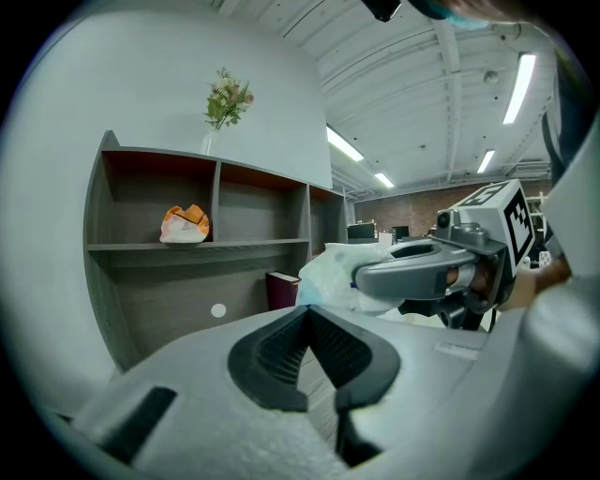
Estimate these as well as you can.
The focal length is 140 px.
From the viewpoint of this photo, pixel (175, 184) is 32 centimeters away.
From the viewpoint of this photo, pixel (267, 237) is 53 centimeters away.
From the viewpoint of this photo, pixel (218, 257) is 41 centimeters away.
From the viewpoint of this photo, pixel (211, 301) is 38 centimeters away.
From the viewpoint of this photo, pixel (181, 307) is 32 centimeters away.
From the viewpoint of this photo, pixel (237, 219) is 46 centimeters away.
